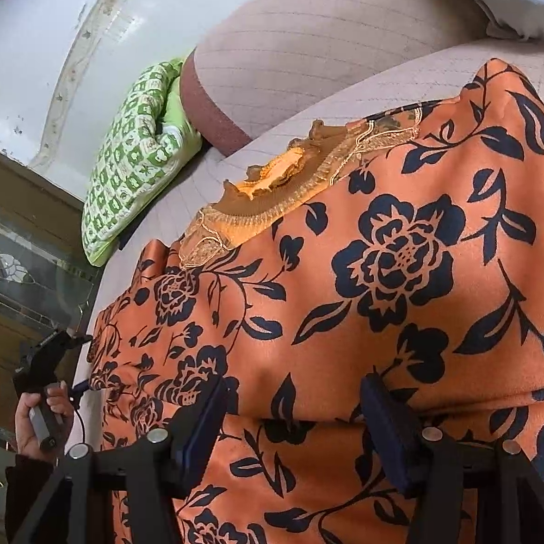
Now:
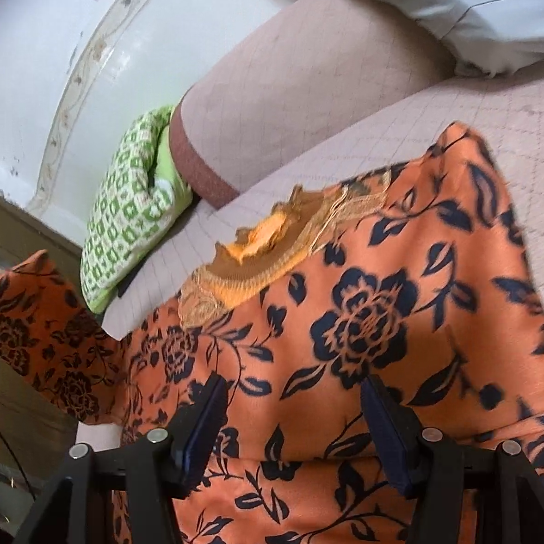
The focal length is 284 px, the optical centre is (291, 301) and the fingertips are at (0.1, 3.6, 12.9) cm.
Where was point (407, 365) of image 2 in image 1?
[453, 303]
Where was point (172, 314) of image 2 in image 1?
[172, 255]
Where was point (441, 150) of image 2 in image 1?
[481, 82]
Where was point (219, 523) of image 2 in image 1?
[210, 493]
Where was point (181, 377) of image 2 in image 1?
[177, 319]
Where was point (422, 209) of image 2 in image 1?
[462, 138]
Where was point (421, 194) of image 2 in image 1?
[460, 125]
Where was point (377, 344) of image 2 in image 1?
[416, 276]
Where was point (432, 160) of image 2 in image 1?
[472, 90]
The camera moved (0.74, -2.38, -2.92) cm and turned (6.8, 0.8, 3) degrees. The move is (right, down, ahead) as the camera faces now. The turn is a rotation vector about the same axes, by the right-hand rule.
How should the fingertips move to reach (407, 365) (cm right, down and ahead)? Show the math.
Same point in image 1: (453, 303)
Lens distortion: too large to triangulate
Estimated depth: about 13.7 cm
Right of the camera: about 6.1 cm
Down from the camera: about 3.4 cm
Offset = (right, down, depth) - fingertips = (6.1, 3.4, 13.7) - (0.1, 3.6, 12.9) = (6.0, -0.2, 0.8) cm
Would the fingertips close on that exact spot? no
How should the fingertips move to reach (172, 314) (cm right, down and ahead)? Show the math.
Same point in image 1: (172, 255)
Lens distortion: too large to triangulate
Estimated depth: about 32.9 cm
Right of the camera: about -14.7 cm
Down from the camera: about 1.6 cm
Offset = (right, down, depth) - fingertips = (-14.7, 1.6, 32.9) - (0.1, 3.6, 12.9) = (-14.8, -2.0, 20.0) cm
Would the fingertips close on that exact spot? no
